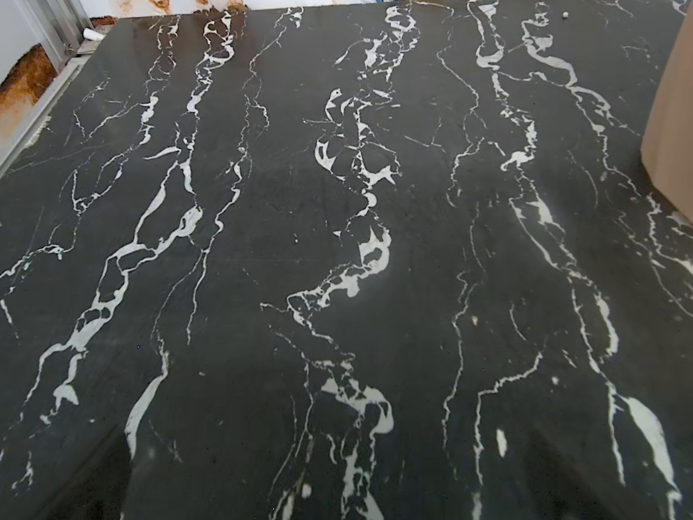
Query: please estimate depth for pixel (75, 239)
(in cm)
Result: It's 22.9 cm away.
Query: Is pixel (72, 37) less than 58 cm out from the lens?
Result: yes
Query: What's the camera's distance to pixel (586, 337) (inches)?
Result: 7.2 in from the camera.
